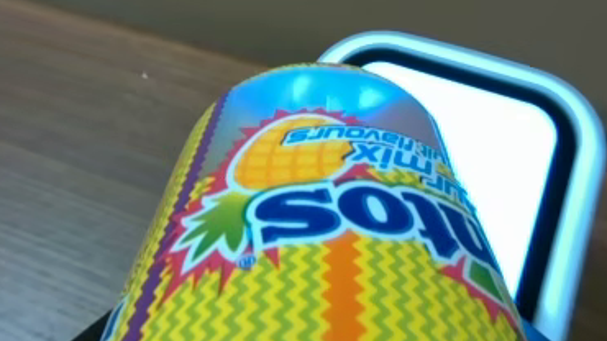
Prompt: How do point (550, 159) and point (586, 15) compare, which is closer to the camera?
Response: Point (550, 159) is nearer.

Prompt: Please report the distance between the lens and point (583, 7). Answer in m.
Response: I'd say 0.213 metres.

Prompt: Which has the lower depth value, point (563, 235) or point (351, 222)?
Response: Point (351, 222) is nearer the lens.

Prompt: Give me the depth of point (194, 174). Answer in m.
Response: Somewhere near 0.081 metres.

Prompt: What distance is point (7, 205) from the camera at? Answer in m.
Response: Roughly 0.241 metres.

